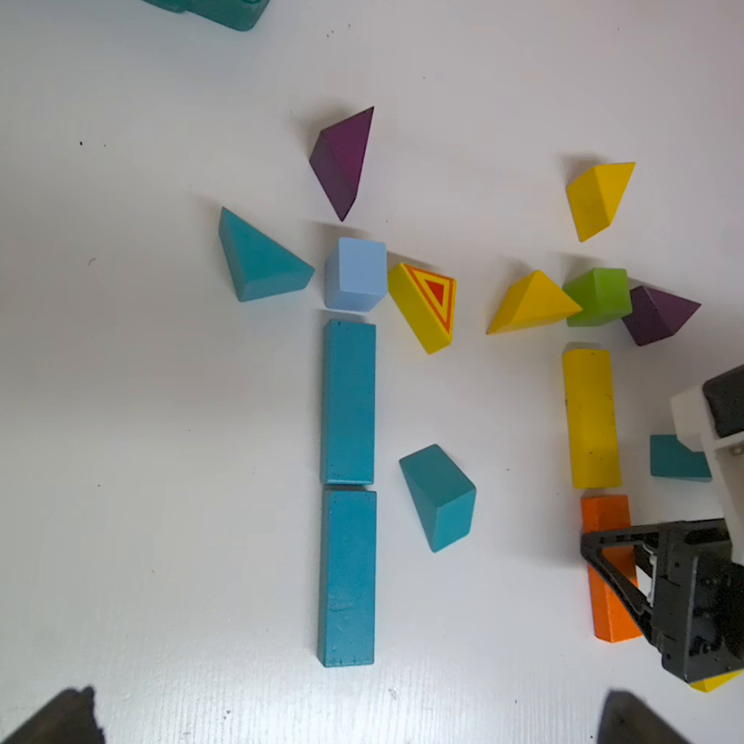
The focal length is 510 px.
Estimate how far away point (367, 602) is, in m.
0.285
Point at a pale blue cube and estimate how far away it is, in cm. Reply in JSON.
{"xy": [354, 275], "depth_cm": 28.8}
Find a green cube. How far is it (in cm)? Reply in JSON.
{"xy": [598, 294], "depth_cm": 34.4}
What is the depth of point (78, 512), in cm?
25.8
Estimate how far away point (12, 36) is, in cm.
27.2
